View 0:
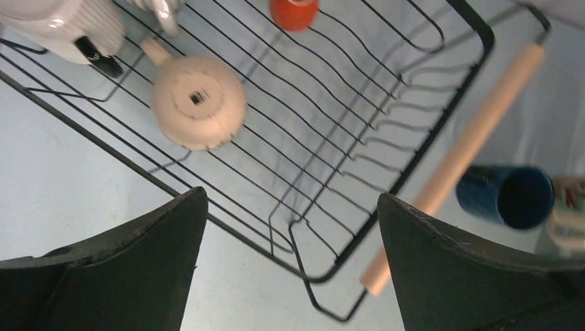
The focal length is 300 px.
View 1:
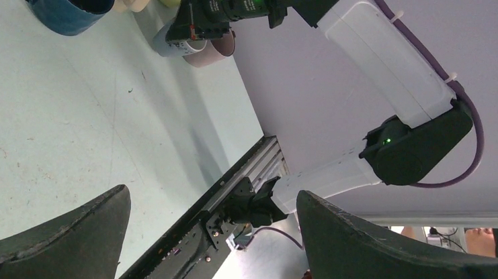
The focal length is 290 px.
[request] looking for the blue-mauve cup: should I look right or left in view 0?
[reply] right
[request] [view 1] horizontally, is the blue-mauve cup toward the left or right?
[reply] left
